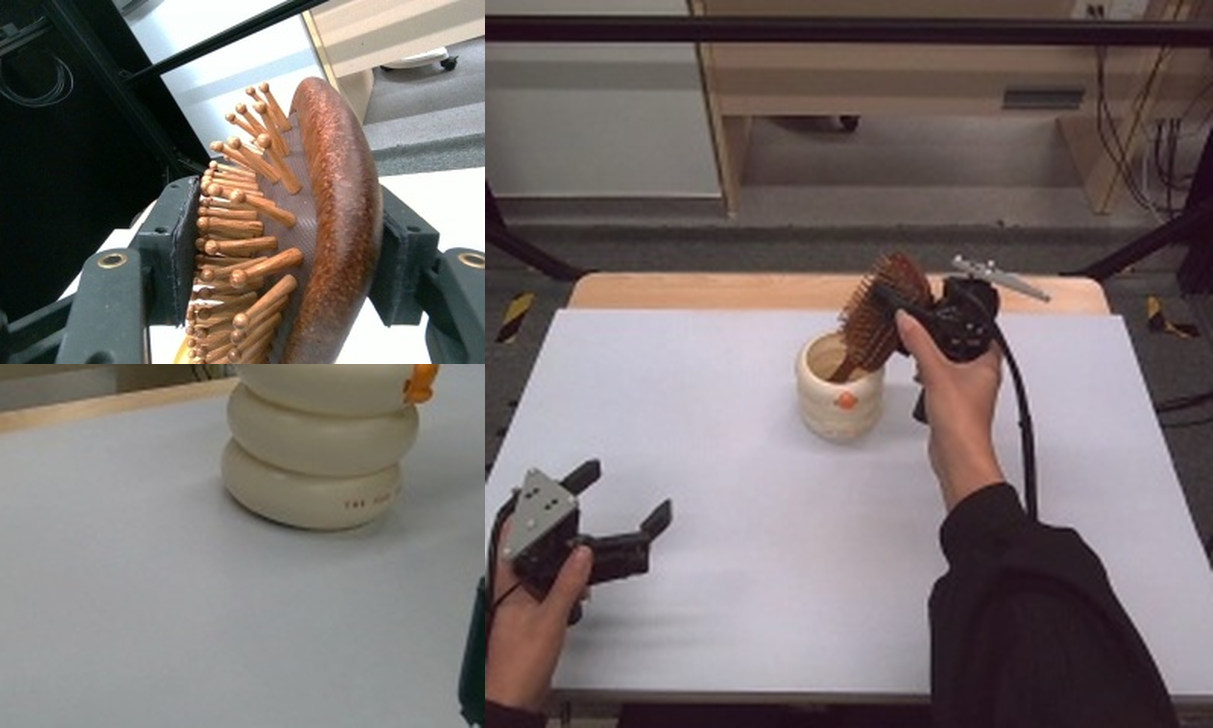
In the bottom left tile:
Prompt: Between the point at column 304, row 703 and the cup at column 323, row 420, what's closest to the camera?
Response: The point at column 304, row 703.

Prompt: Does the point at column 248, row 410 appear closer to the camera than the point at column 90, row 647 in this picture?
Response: Nope

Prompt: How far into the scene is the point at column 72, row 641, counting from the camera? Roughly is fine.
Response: It's about 0.23 metres away.

